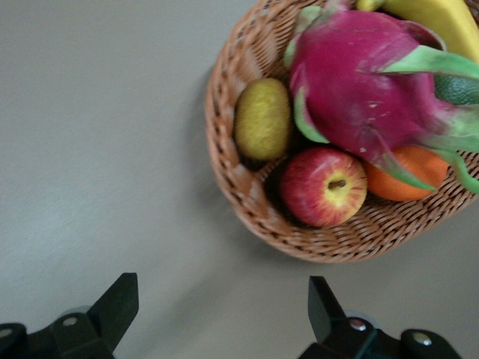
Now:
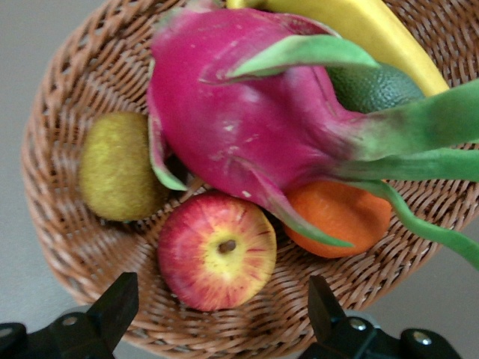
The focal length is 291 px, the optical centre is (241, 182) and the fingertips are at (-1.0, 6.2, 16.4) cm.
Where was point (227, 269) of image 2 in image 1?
[336, 199]
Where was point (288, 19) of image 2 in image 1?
[408, 25]
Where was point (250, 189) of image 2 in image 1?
[368, 147]
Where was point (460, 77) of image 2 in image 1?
out of view
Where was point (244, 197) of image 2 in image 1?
[358, 152]
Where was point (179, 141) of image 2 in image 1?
[324, 109]
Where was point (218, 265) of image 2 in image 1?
[331, 195]
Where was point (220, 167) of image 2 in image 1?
[354, 130]
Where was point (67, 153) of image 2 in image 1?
[231, 106]
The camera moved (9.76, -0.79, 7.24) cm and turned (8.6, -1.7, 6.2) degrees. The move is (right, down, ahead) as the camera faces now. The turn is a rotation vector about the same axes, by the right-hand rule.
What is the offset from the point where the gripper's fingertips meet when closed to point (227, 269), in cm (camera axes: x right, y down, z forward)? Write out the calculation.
Match in image 1: (336, 199)
Lens distortion: small
With the camera's turn undone = (336, 199) rotated by (-8.6, 1.7, -6.2) degrees = (351, 233)
Shift in x = 351 − 227 = 124 px
Pixels from centre = 351 − 241 = 110 px
Depth = (focal length × move right − pixels from centre × move ahead) / shift = (291 × 9.76 − 110 × 7.24) / 124 = (2840.16 − 796.4) / 124 = 2043.76 / 124 = 16.5 cm
Right of the camera = (x − centre x) × depth / focal length = (227 − 241) × 16.5 / 291 = -0.8 cm
Down from the camera = (y − centre y) × depth / focal length = (269 − 182) × 16.5 / 291 = 4.9 cm
Offset = (right, down, depth) − fingertips = (-0.8, 4.9, 16.5) − (-1.0, 6.2, 16.4) = (0.2, -1.3, 0.1) cm
Would closing now pinch that exact spot? maybe
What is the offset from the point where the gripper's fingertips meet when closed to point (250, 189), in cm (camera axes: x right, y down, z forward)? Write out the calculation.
Match in image 1: (368, 147)
Lens distortion: small
With the camera's turn undone = (368, 147) rotated by (-8.6, 1.7, -6.2) degrees = (375, 177)
Shift in x = 375 − 250 = 125 px
Pixels from centre = 375 − 241 = 134 px
Depth = (focal length × move right − pixels from centre × move ahead) / shift = (291 × 9.76 − 134 × 7.24) / 125 = (2840.16 − 970.16) / 125 = 1870 / 125 = 15.0 cm
Right of the camera = (x − centre x) × depth / focal length = (250 − 241) × 15.0 / 291 = 0.5 cm
Down from the camera = (y − centre y) × depth / focal length = (189 − 182) × 15.0 / 291 = 0.4 cm
Offset = (right, down, depth) − fingertips = (0.5, 0.4, 15.0) − (-1.0, 6.2, 16.4) = (1.5, -5.8, -1.4) cm
Would closing now pinch that exact spot? no
